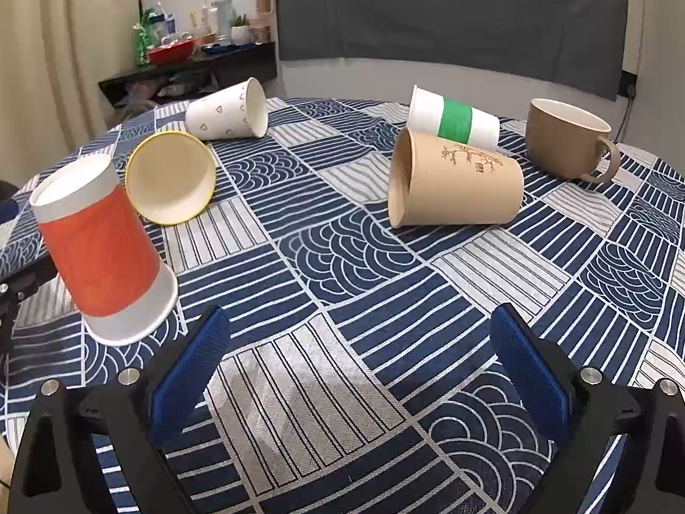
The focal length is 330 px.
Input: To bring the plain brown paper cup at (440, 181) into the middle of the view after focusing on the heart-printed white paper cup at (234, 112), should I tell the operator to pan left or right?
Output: Right.
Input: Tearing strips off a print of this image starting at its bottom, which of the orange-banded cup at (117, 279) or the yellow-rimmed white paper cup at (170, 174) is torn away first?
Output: The orange-banded cup.
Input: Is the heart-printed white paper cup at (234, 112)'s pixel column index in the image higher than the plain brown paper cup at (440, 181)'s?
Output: No.
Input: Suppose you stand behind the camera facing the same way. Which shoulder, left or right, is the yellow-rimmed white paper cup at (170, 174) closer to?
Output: Left.
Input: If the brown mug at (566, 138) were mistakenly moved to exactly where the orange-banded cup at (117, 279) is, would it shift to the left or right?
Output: Left.
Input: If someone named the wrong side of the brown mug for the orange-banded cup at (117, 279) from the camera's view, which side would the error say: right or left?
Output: Right.
